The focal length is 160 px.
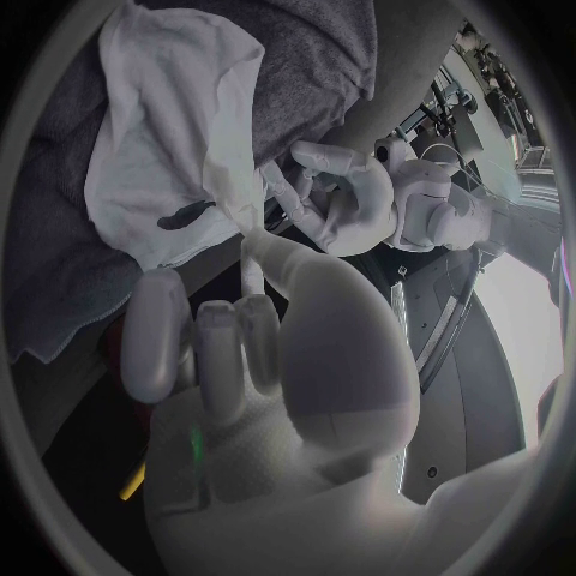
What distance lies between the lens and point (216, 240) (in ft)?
0.695

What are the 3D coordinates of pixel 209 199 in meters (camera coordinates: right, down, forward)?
(-0.071, -0.068, 0.139)

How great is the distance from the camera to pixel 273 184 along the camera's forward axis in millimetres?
168

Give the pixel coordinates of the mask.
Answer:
[167,133]

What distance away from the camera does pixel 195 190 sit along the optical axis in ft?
0.370

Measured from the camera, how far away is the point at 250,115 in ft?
0.281

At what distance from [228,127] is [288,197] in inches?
3.95

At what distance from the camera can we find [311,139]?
6.61 inches

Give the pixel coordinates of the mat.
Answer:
(300, 49)

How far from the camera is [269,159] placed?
147 mm

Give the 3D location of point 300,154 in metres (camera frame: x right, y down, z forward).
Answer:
(0.018, -0.112, 0.148)

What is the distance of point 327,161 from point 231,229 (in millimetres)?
148

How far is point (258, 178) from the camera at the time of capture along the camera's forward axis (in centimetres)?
15.4

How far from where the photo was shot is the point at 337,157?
5.47 inches
